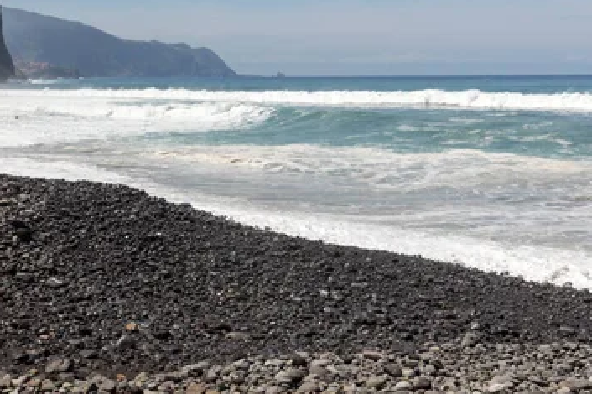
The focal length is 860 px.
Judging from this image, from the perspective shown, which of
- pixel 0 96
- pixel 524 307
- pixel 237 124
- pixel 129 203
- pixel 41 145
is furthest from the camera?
pixel 0 96

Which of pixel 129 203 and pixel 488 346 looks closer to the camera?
pixel 488 346

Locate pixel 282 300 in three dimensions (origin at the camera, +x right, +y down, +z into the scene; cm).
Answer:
(-13, 95, 795)

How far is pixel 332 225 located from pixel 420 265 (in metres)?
2.97

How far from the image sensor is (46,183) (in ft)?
37.7

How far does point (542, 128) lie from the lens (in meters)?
35.2

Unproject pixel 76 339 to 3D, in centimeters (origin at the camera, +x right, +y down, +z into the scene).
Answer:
(-169, 110, 659)

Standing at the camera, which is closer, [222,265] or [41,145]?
[222,265]

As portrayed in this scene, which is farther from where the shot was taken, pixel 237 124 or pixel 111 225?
pixel 237 124

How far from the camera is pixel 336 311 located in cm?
774

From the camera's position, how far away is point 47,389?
18.3 feet

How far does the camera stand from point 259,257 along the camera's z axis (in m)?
9.28

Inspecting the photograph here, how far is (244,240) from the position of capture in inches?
394

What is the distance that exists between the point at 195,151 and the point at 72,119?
20817 millimetres

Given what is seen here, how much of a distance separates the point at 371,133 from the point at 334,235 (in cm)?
2084

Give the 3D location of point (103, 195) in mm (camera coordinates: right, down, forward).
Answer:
(-2474, -17, 10905)

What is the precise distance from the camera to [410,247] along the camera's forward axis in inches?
438

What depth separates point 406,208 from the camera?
47.4 ft

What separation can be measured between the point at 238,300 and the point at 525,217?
7.22 meters

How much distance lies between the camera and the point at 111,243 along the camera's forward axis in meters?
9.05

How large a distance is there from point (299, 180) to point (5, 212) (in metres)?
9.30

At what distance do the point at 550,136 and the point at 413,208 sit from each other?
18626 mm

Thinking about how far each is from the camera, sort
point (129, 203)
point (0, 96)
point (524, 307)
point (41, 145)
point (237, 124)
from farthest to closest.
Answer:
point (0, 96) → point (237, 124) → point (41, 145) → point (129, 203) → point (524, 307)
